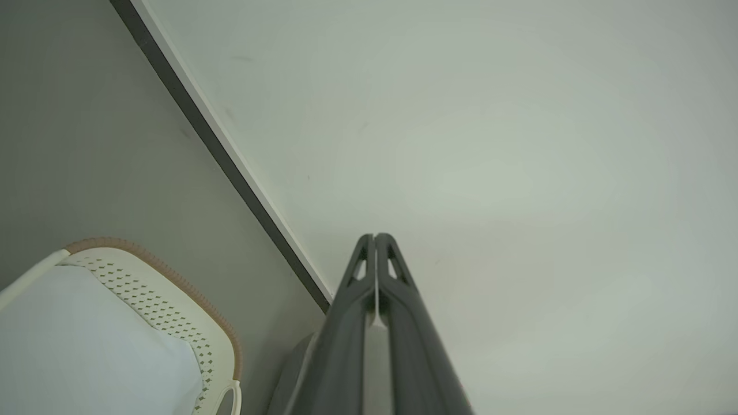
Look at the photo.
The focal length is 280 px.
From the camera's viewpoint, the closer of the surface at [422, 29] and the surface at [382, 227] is the surface at [422, 29].
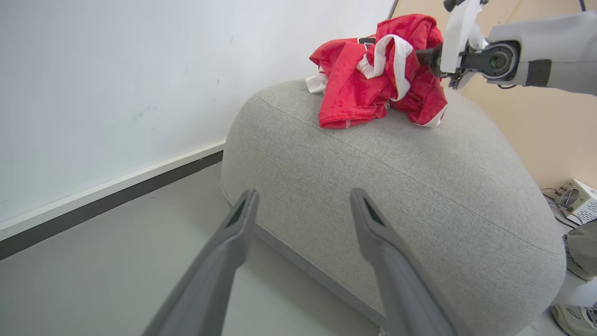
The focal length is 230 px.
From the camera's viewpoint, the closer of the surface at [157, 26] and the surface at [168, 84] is the surface at [157, 26].
